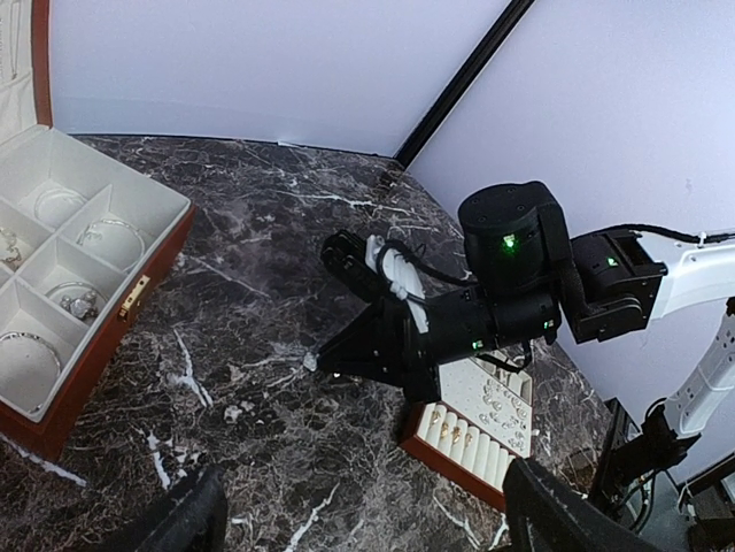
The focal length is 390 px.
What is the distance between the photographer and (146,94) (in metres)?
0.423

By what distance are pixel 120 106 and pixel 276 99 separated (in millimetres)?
247

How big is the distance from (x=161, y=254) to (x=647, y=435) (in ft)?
2.150

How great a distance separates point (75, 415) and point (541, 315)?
1.092 ft

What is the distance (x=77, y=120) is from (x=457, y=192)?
29.64 inches

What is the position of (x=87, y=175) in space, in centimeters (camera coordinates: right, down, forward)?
(-25.1, -9.5, 29.9)

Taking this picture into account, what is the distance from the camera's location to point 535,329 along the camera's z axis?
0.279 m

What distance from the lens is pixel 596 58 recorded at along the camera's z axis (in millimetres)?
603

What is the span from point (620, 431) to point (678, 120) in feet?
1.944

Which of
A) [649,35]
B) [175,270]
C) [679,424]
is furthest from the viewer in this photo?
[649,35]

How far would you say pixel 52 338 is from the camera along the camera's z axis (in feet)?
0.720

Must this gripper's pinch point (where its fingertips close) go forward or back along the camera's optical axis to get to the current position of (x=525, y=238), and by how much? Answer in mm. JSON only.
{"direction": "forward", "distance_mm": 146}

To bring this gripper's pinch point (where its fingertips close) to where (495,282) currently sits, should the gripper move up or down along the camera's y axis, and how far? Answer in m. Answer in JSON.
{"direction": "up", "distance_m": 0.051}

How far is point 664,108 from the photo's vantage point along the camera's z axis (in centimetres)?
53.8

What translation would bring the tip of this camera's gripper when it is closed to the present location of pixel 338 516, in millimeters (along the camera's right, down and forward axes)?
(-17, 126, 167)

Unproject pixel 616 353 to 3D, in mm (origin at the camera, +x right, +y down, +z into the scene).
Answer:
(527, 155, 677)

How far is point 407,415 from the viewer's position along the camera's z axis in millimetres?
367

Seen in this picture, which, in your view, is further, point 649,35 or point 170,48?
point 649,35

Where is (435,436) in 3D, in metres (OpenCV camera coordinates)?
(0.071, 0.145, 0.336)

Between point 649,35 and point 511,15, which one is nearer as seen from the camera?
point 649,35

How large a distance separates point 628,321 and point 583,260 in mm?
59

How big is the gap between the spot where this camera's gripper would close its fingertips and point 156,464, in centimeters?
19.7

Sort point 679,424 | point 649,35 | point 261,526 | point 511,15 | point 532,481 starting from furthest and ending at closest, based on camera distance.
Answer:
point 511,15 > point 649,35 > point 679,424 > point 261,526 > point 532,481

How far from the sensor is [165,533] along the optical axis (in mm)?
60

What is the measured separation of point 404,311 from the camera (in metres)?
0.291

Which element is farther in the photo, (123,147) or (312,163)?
(312,163)

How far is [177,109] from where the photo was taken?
47.4 cm
